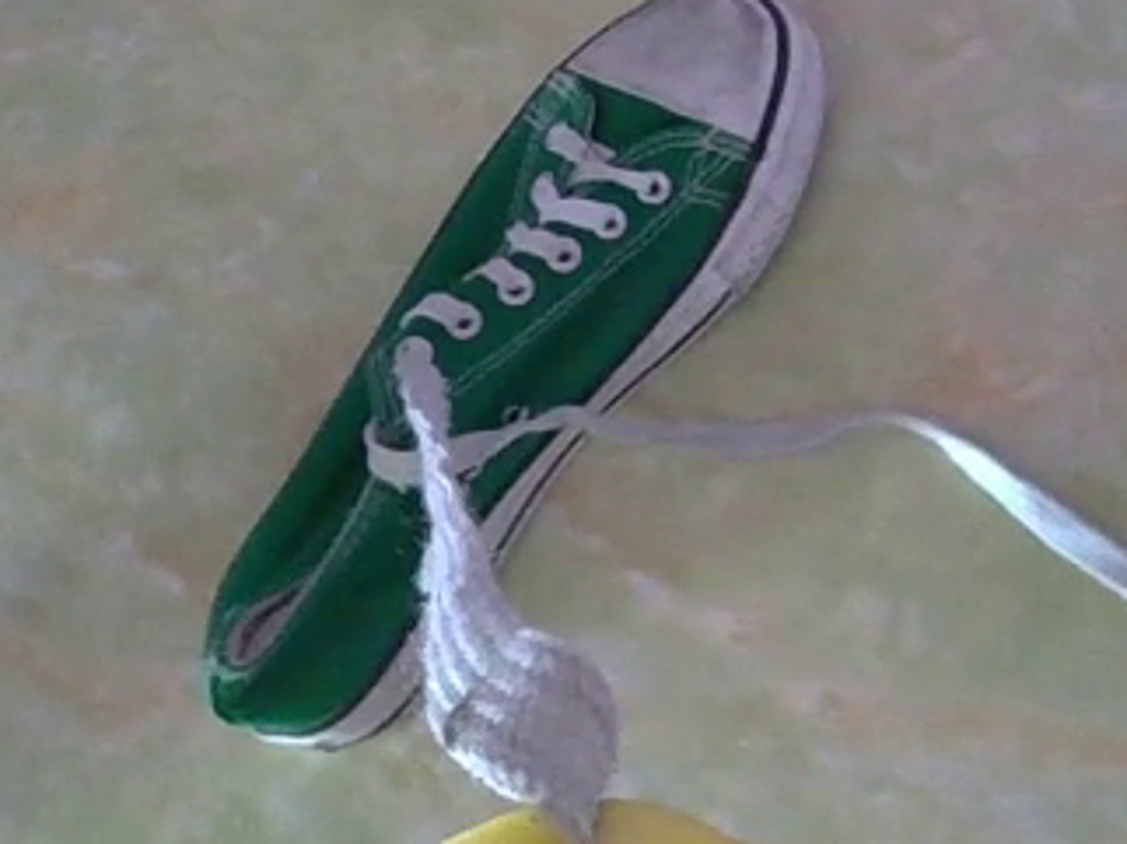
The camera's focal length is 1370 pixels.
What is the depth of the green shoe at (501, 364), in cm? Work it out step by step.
True size ≈ 25.3 cm
Edges: (220, 717), (784, 11)
Size in pixels = √((784 − 220)² + (717 − 11)²) = 904 px
Depth = focal length × true size ÷ size in pixels = 1370 × 25.3 ÷ 904 = 38.3 cm
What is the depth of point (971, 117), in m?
0.41
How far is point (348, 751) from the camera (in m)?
0.38
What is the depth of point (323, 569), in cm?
35.0
